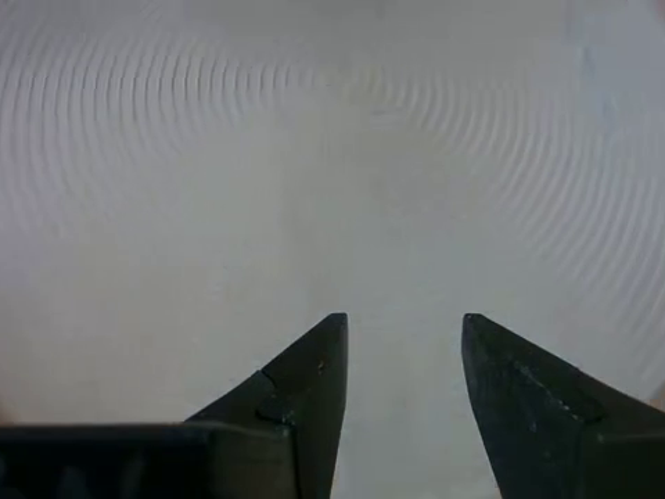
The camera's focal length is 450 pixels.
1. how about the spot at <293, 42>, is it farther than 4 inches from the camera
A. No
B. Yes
B.
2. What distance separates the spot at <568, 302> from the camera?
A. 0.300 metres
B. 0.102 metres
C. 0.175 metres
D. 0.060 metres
C.
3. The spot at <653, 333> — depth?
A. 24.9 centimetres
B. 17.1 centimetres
B.
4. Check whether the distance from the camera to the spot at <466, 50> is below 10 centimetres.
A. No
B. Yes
A.
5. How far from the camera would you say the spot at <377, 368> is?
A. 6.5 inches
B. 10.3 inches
A.
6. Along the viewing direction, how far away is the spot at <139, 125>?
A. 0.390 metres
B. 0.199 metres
B.
